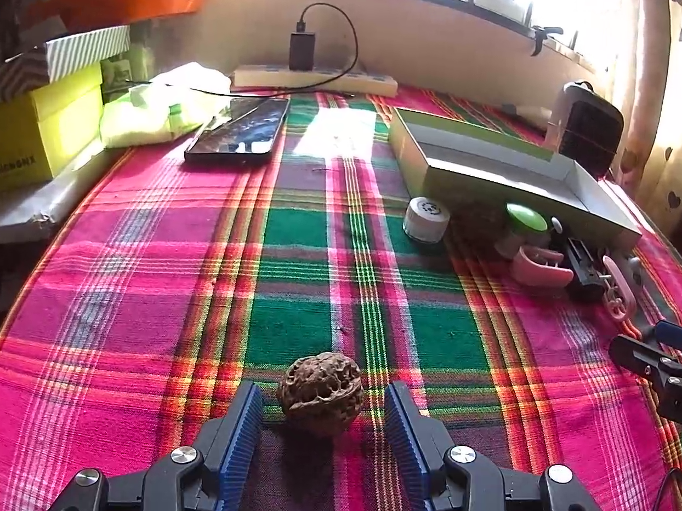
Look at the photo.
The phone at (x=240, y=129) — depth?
Somewhere near 0.281 metres.
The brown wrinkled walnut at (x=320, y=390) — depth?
Somewhere near 0.114 metres.
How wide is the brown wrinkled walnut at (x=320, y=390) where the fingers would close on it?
Around 0.030 metres across.
